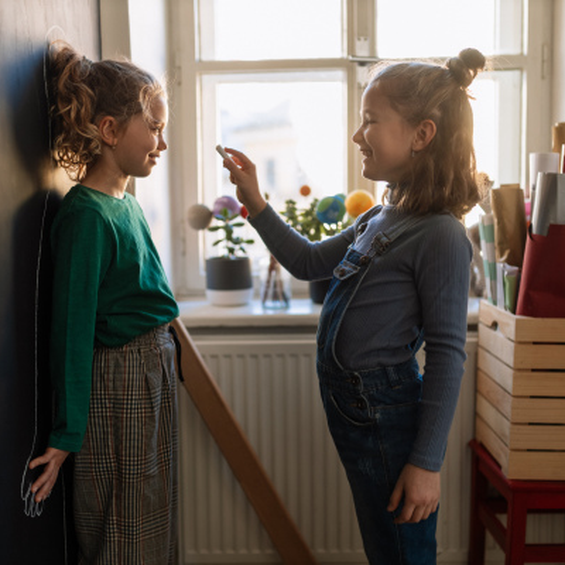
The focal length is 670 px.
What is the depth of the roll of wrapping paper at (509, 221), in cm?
143.1
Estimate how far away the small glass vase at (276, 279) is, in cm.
175.8
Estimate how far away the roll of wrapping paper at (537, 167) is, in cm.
146.9
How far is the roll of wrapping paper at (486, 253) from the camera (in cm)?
151.0
